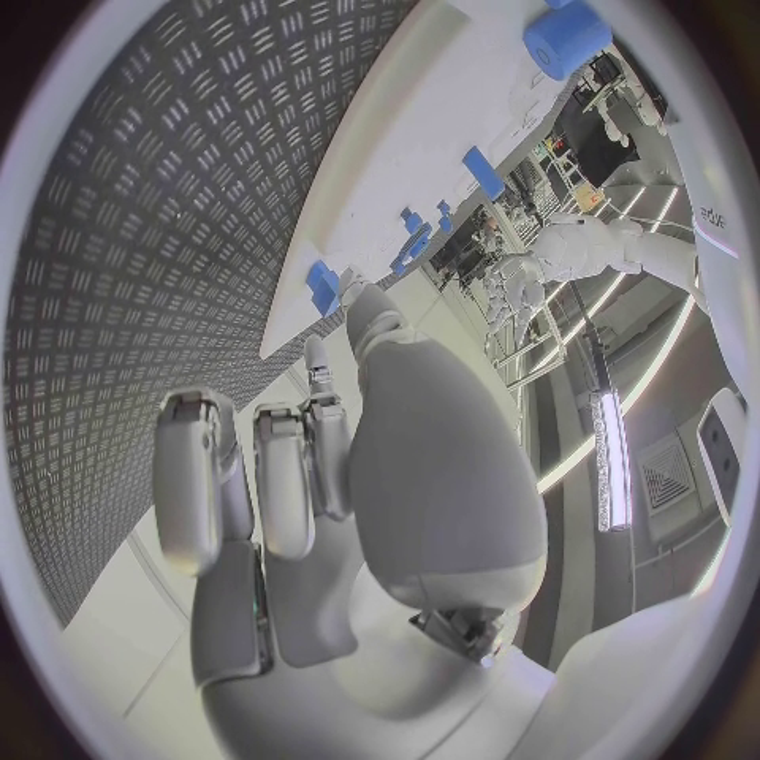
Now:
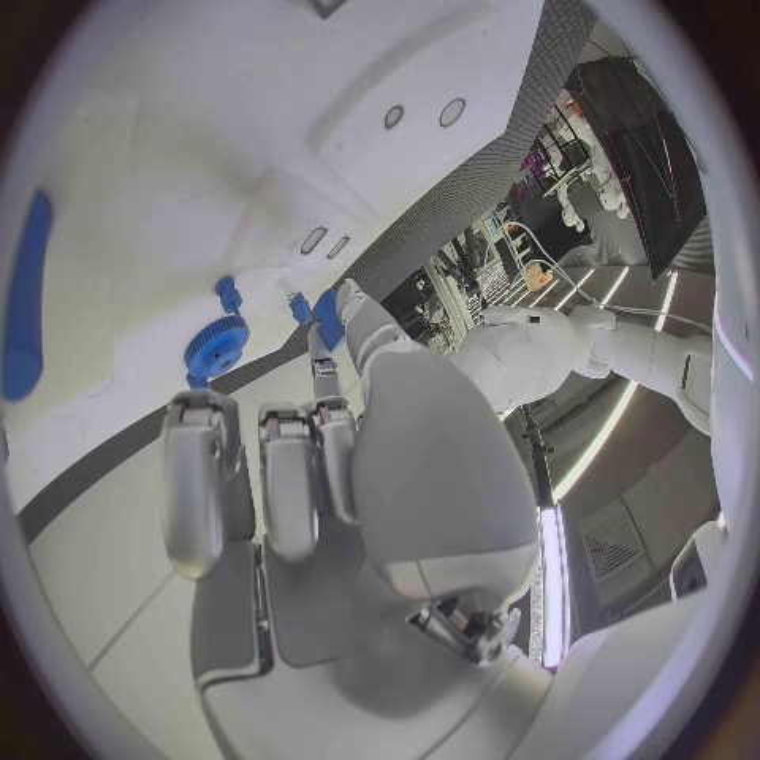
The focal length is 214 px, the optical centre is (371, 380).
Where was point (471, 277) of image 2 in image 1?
[528, 200]
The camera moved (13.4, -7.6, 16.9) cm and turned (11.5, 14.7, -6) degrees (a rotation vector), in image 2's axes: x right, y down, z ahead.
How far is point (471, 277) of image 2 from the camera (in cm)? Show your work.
Match in image 1: (528, 200)
Lens distortion: too large to triangulate
Estimated depth ≈ 65.6 cm
